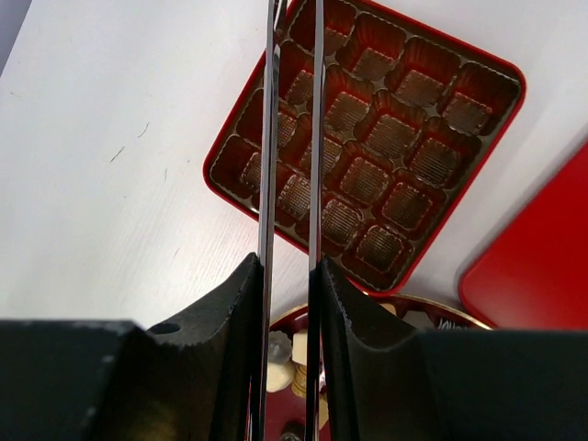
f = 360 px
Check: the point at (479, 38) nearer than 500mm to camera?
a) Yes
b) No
a)
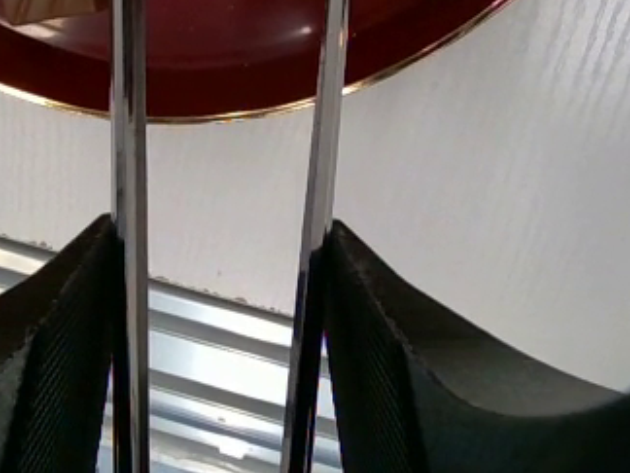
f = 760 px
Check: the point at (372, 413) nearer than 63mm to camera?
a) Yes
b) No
b)
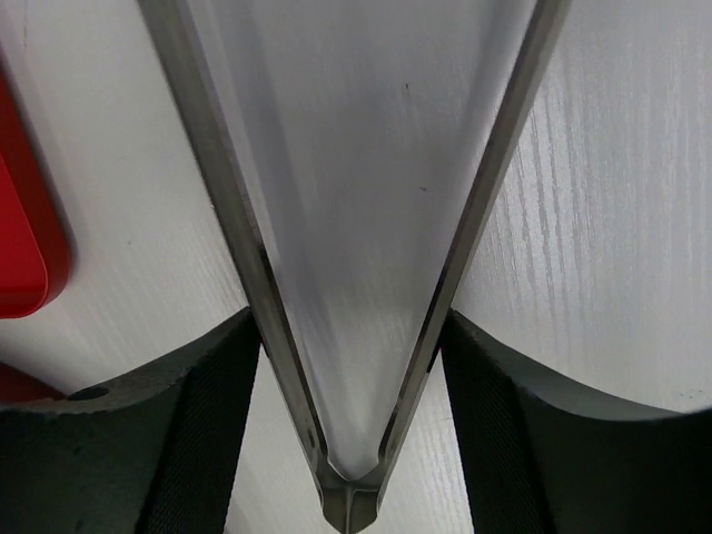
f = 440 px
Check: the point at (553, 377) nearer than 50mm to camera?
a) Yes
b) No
b)
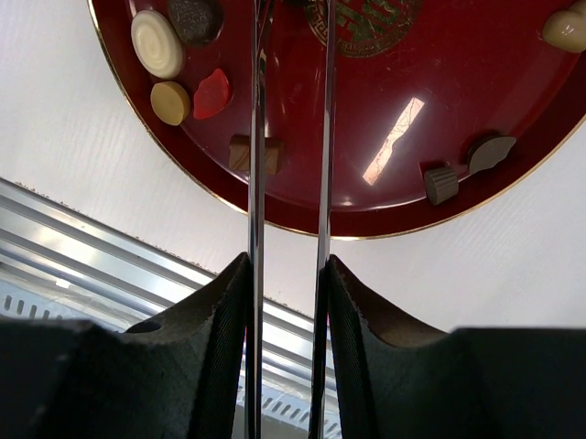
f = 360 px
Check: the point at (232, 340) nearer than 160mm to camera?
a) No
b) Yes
b)
